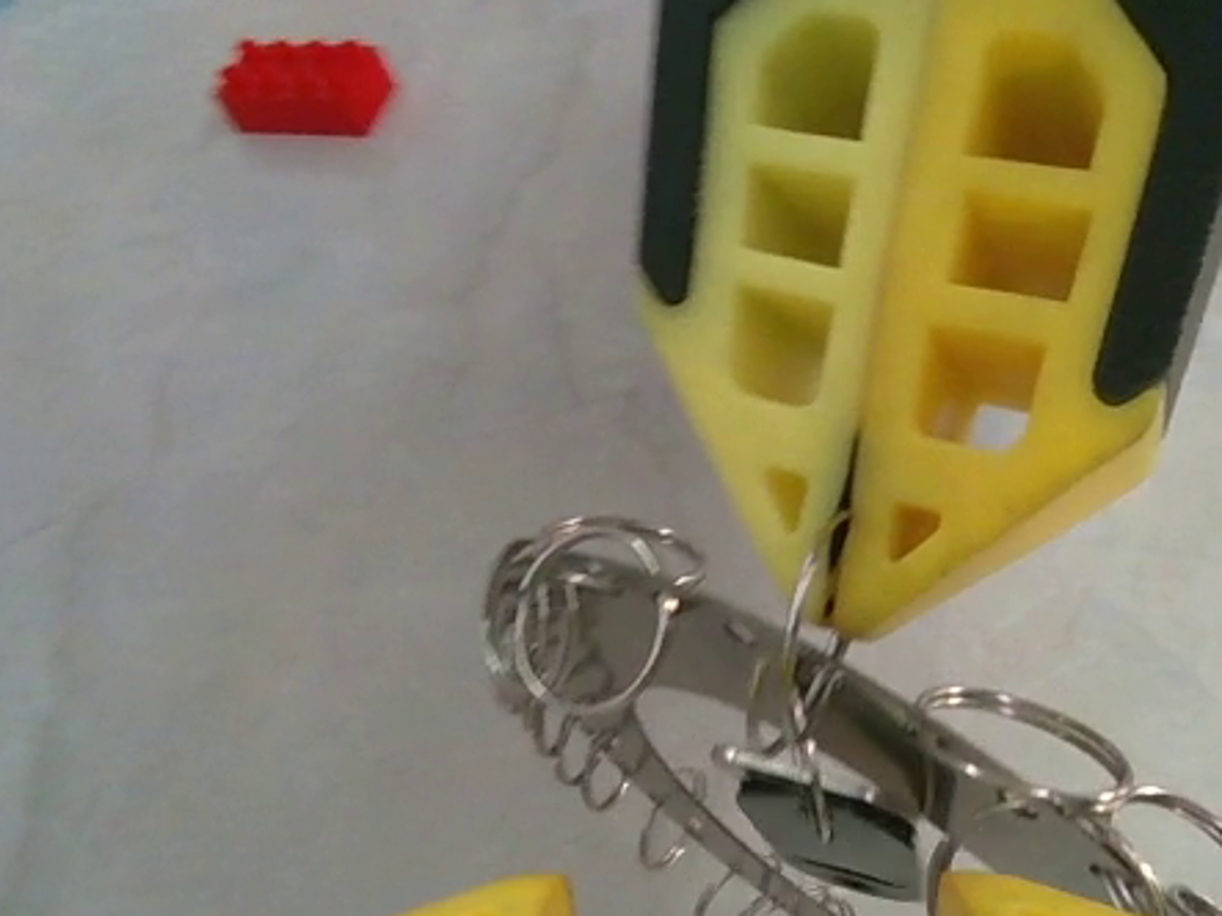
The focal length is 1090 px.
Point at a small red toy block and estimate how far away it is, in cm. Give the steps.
Pixel: (279, 86)
Endpoints: (219, 89), (393, 89)
Span in pixels = 393 - 219 = 174 px
True span ≈ 6.9 cm
Distance from the camera = focal length × true span / span in pixels = 1090 × 6.9 / 174 = 43.2 cm
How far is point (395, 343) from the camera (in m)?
0.37
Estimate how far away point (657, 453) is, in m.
0.33
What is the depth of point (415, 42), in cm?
45.8
